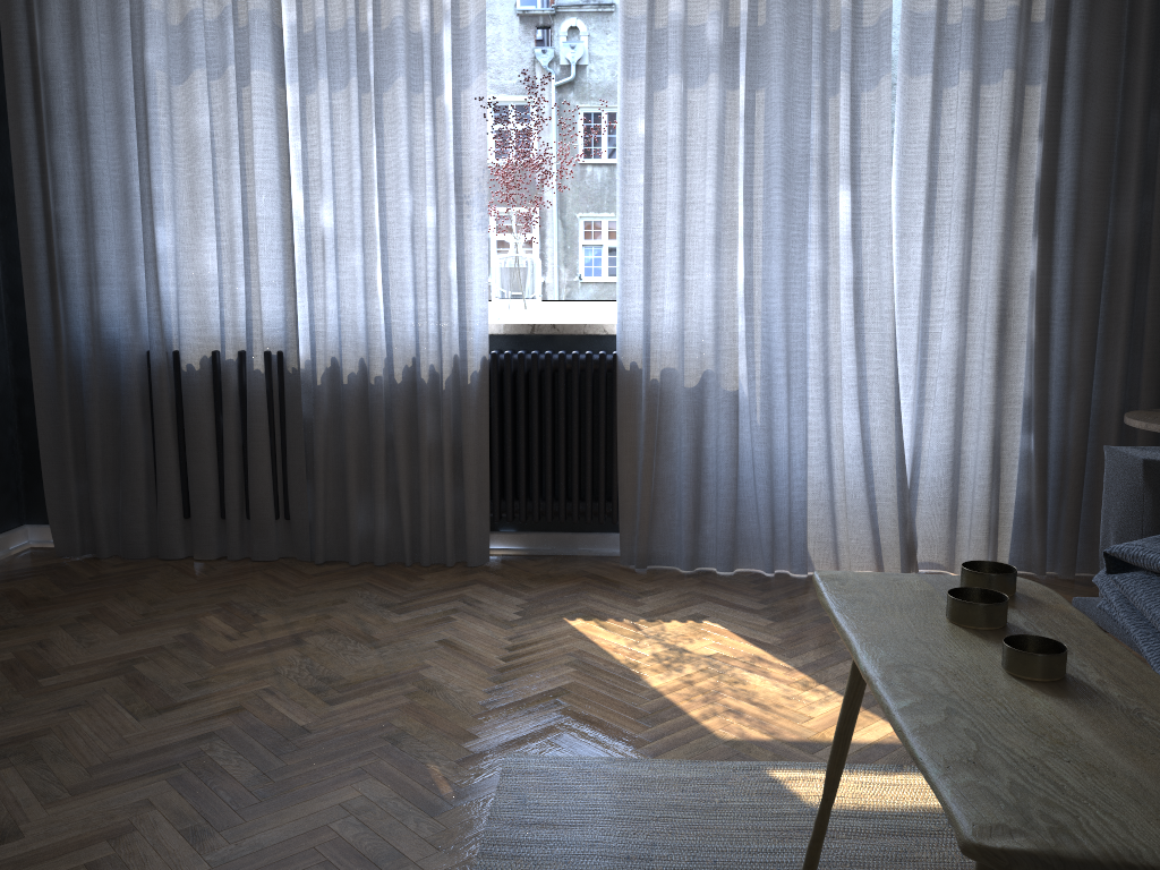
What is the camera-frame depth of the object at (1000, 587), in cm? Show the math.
Opposite edges: (961, 574), (1066, 669)
Actual span parallel to the image plane ≈ 17.3 cm
Apparent span = √((1066 - 961)² + (669 - 574)²) = 142 px
Focal length ≈ 1000 px
Depth = focal length · actual span / apparent span = 1000 · 17.3 / 142 = 121.8 cm
